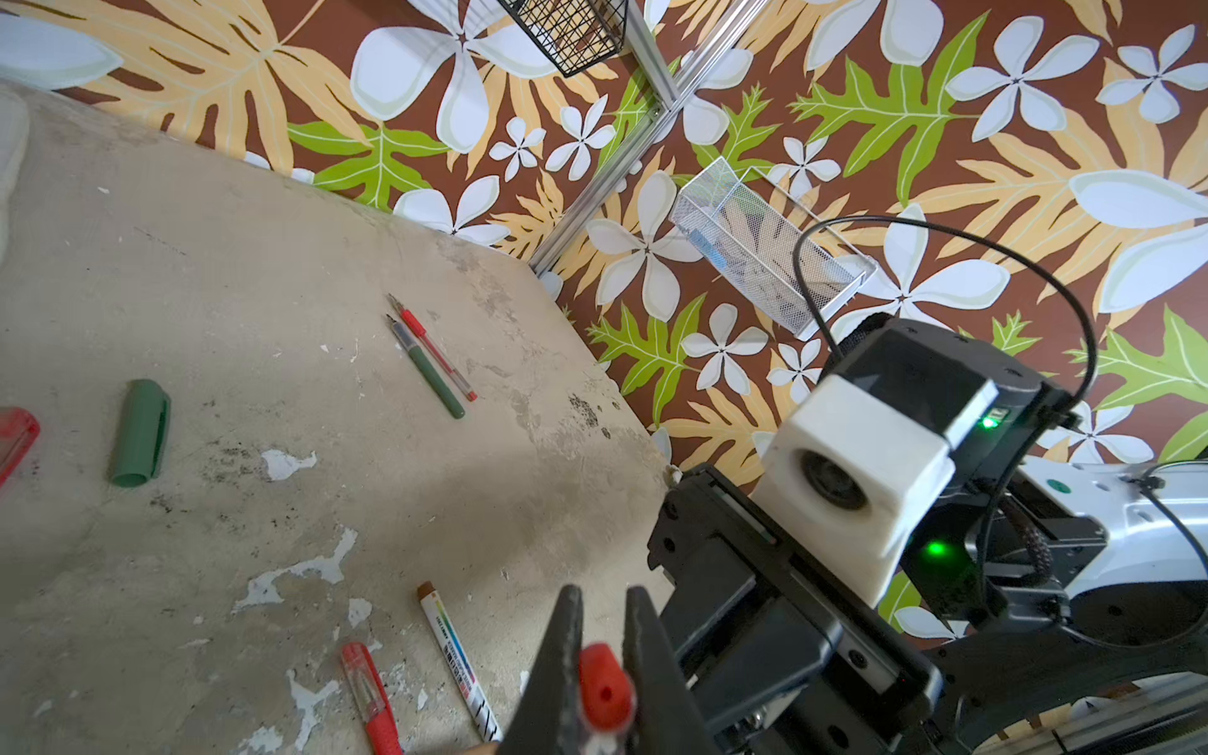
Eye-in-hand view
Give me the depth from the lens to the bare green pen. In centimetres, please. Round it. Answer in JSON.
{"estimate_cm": 41}

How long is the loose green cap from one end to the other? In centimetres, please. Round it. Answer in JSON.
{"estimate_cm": 6}

